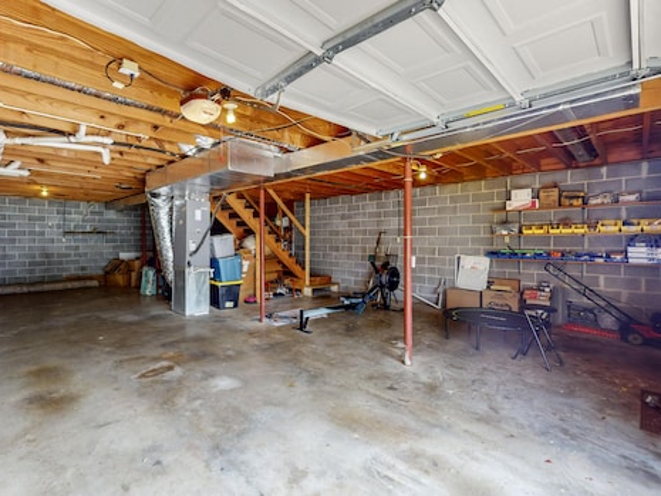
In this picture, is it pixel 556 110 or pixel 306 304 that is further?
pixel 306 304

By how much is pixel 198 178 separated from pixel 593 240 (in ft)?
16.7

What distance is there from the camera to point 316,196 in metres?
7.94

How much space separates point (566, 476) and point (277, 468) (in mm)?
1505

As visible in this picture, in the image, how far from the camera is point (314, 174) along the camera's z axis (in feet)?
13.1

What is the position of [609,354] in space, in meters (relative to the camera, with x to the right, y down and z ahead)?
(2.85, 1.11, 4.05)

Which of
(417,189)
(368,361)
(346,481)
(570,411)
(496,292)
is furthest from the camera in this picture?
(417,189)

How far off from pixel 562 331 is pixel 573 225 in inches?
54.6

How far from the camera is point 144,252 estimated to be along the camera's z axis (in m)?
8.61

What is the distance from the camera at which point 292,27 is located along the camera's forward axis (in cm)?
137

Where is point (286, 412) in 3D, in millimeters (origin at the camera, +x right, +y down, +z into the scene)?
(-328, 1165, 2469)

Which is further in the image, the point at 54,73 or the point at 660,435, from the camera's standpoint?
the point at 660,435

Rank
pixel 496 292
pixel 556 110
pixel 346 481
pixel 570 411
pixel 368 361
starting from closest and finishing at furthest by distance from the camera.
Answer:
pixel 346 481
pixel 556 110
pixel 570 411
pixel 368 361
pixel 496 292

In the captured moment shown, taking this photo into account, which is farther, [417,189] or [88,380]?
[417,189]

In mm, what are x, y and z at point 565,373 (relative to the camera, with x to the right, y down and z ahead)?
(2067, 1122, 3440)

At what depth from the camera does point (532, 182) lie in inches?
213

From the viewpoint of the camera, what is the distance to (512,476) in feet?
6.42

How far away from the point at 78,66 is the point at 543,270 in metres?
5.82

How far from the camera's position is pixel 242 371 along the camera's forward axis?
316cm

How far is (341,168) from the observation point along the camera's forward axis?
148 inches

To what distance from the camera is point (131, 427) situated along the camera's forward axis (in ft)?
7.08

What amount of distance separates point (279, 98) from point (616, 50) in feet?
4.99

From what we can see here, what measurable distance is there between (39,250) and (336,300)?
22.7ft
